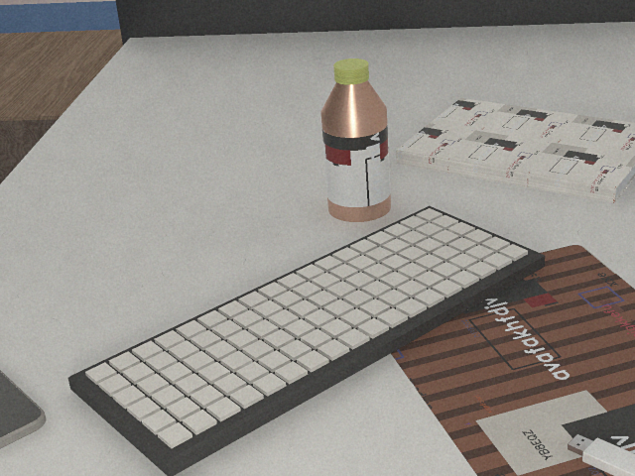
Which of the two, the plug near column 603, row 455 or the keyboard near column 297, row 335, is further from the camera?

The keyboard

How far back from the lens is the point at column 59, row 145?

115.8cm

Tell me the distance from the viewpoint to the bottle near column 355, row 146.

91.2cm

how far away is the point at column 460, row 105 from the camera in this shot

113.5cm

How far back from the lens is the point at column 510, row 107?

112.0cm

Which is the more distant of the point at column 266, row 390 and the point at column 554, row 116?

The point at column 554, row 116

From where the camera is, is the point at column 621, row 449 the more distant one compared to the point at column 295, row 288?

No

